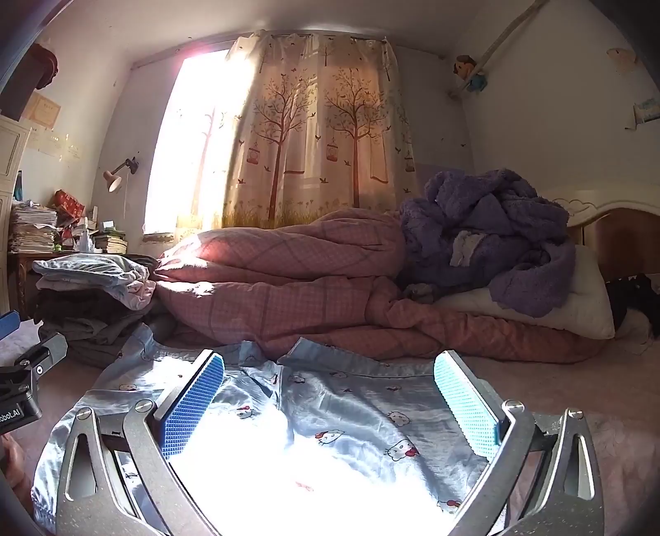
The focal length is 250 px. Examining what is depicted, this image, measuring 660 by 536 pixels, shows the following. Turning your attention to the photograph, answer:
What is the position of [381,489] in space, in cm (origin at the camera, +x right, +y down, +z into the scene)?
(4.1, 16.5, 14.4)

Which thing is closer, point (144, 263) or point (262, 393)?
point (262, 393)

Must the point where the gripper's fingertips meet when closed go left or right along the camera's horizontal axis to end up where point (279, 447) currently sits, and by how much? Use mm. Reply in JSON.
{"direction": "left", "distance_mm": 49}

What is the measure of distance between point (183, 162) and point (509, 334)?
72.95 inches

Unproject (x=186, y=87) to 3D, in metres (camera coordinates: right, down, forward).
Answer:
(-1.198, -1.599, 1.418)

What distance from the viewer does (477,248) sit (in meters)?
0.491

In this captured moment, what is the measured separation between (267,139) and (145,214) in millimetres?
962

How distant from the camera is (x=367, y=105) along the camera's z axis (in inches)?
56.09

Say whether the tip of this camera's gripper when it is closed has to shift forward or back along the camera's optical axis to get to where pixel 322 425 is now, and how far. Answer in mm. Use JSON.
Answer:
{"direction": "forward", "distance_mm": 118}

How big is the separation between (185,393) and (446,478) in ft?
0.680

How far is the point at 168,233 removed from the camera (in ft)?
4.459

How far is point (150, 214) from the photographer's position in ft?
4.447

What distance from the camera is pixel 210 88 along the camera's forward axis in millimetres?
1263

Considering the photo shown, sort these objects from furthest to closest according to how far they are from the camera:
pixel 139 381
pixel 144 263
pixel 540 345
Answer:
pixel 144 263 → pixel 540 345 → pixel 139 381

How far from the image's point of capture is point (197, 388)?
0.273 feet

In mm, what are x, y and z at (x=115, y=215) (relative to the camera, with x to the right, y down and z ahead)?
(-1550, -452, 1310)

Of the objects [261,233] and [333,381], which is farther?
[261,233]

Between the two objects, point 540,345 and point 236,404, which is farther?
point 540,345

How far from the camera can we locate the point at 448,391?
0.304 ft

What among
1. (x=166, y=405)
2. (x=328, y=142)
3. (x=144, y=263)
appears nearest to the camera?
(x=166, y=405)

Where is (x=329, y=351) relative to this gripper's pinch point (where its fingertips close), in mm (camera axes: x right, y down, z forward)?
(-1, 89, 296)

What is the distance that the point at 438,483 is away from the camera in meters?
0.140

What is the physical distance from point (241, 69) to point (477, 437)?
6.545 feet

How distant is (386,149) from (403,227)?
105.8 cm

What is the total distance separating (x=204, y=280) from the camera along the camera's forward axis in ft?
1.716

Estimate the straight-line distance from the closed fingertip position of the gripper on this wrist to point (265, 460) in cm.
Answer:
14.8

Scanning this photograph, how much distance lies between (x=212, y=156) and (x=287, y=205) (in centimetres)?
56.5
